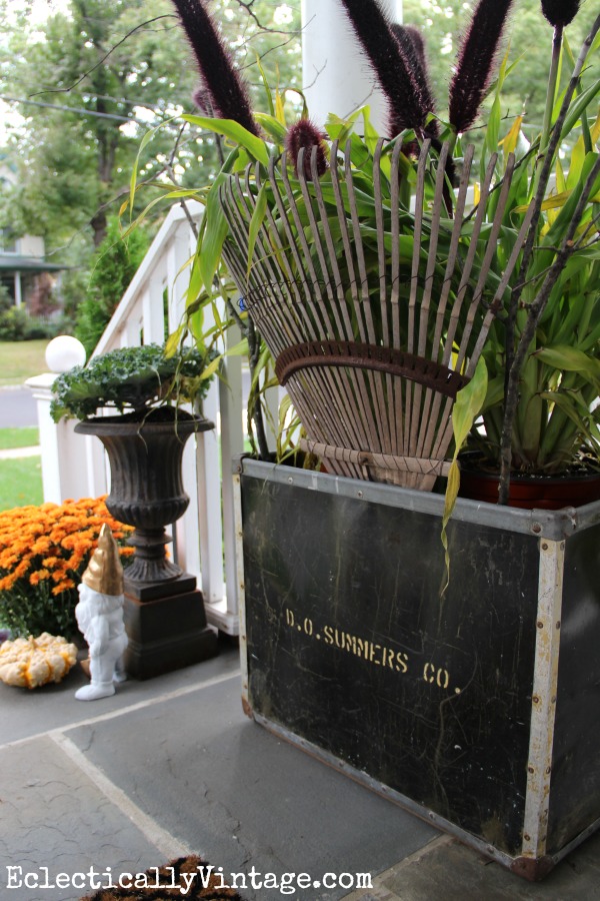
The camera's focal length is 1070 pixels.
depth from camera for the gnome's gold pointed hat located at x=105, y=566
About 7.4 feet.

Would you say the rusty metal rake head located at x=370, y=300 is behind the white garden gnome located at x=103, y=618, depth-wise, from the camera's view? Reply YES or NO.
NO.

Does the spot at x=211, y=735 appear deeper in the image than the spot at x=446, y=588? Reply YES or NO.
YES.

